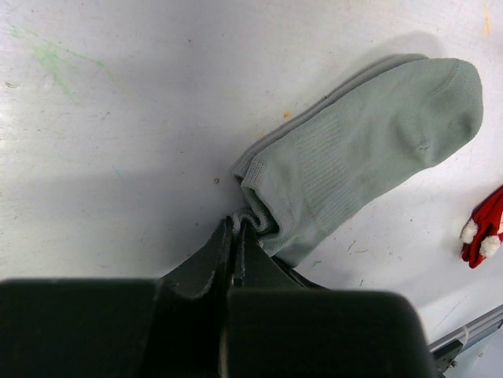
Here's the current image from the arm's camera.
If the jaws kept going straight ahead, would they pass within 4 centimetres of the short grey knitted sock? Return a boolean. -> False
Give me the range from the camera to the short grey knitted sock. -> 17 centimetres
